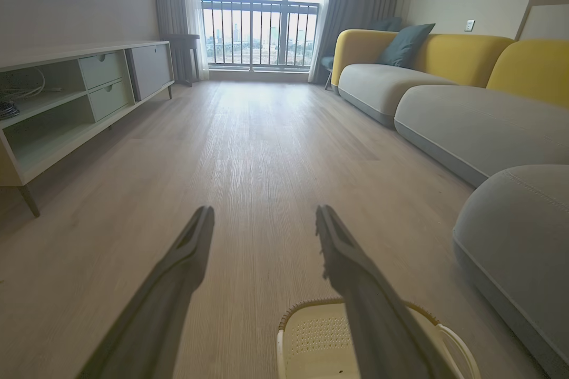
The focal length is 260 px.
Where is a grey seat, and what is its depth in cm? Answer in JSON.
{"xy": [532, 229], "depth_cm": 49.9}
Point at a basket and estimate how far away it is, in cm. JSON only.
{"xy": [314, 345], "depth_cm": 52.4}
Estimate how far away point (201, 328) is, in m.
0.597
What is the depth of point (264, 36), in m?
3.605
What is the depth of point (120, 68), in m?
1.514
